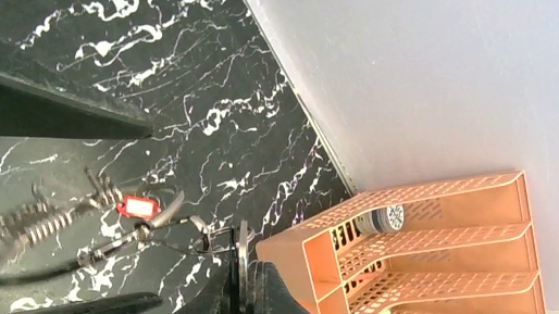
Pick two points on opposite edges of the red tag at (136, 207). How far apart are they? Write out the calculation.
Physical span ≈ 4.8 cm
Endpoints: (119, 205), (160, 210)
Span in the image = sqrt((160 - 119)^2 + (210 - 205)^2) = 41 px
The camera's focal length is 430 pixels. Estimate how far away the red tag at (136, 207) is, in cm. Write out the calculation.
Distance = focal length * physical span / span in the image = 430 * 4.8 / 41 = 50.3 cm
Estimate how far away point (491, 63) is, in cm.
55.9
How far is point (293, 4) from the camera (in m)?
0.627
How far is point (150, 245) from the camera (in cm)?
48.7
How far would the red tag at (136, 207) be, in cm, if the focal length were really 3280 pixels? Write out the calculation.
Distance = focal length * physical span / span in the image = 3280 * 4.8 / 41 = 384.0 cm
